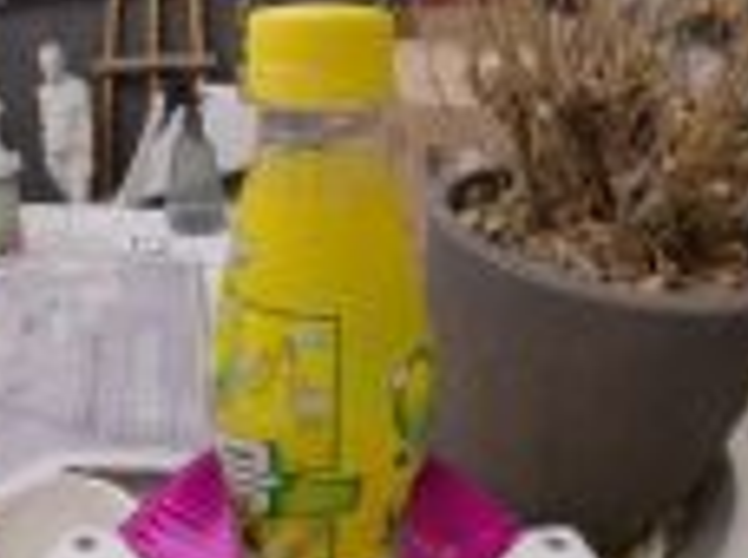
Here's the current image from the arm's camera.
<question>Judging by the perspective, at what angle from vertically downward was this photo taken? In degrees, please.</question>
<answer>~63°</answer>
